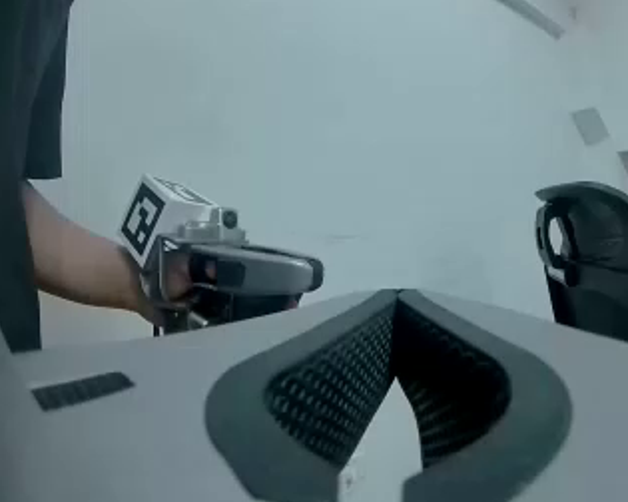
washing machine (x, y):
not visible
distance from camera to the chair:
361 millimetres
